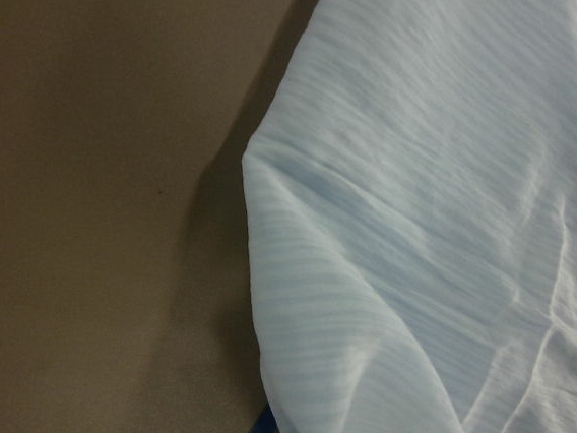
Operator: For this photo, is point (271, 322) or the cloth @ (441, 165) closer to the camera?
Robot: Point (271, 322) is nearer the lens.
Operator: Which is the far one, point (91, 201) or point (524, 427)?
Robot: I think point (524, 427).
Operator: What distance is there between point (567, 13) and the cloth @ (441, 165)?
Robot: Around 9.2 cm.
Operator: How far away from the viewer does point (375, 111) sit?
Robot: Its depth is about 18.5 cm.
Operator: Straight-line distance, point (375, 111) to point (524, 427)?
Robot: approx 17.1 cm
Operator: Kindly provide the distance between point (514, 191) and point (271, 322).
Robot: About 13.1 cm, straight-line.
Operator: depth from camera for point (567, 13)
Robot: 20.8 cm.
